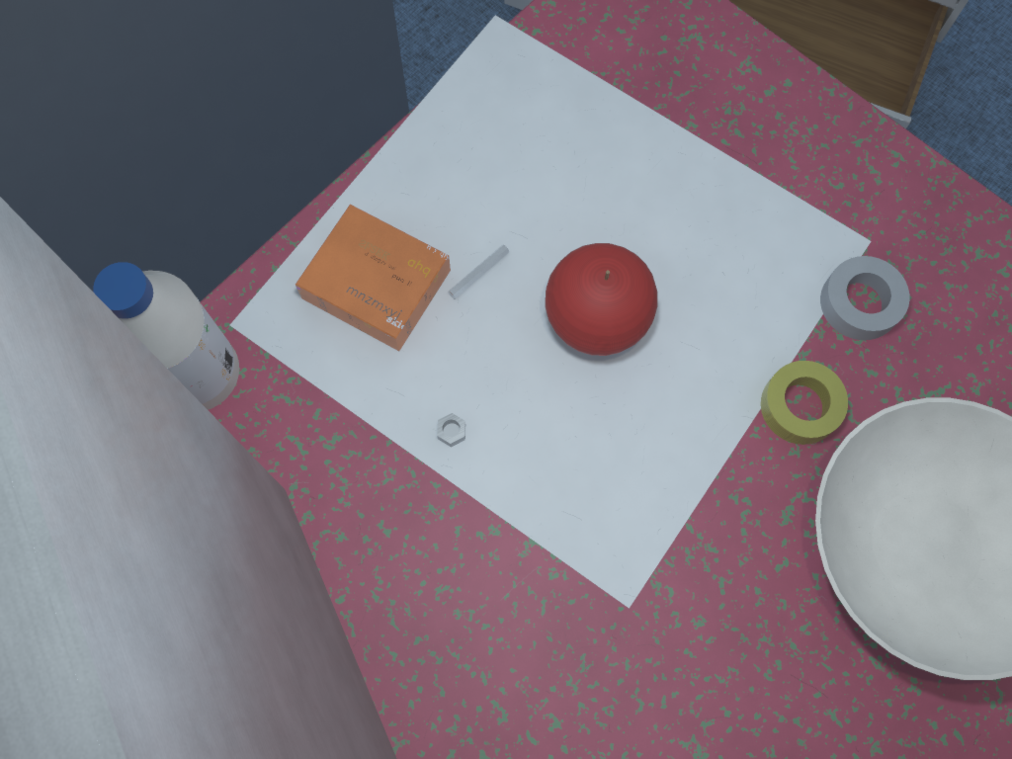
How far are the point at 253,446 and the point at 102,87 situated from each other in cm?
50.5

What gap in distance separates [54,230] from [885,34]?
1509mm

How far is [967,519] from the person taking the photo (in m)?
0.689

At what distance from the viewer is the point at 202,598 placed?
32.4cm

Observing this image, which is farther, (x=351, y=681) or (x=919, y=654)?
(x=919, y=654)

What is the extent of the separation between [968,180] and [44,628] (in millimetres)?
752

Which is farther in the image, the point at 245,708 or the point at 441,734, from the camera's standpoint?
the point at 441,734

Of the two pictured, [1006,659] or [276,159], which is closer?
[1006,659]

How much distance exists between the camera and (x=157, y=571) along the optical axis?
0.286 metres

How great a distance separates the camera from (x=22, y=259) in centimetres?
29.2

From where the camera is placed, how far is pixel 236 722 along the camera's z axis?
29.8 cm

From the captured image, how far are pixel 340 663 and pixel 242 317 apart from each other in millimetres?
278

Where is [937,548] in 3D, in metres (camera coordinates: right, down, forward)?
(0.292, 0.114, 0.683)

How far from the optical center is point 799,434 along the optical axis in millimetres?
691

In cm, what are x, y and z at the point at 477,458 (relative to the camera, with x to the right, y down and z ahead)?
(-2.0, 5.5, 70.4)

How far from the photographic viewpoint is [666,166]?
777mm

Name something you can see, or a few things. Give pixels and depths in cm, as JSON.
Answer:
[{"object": "nut", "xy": [451, 420], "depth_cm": 70.4}]

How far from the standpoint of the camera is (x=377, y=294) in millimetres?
712
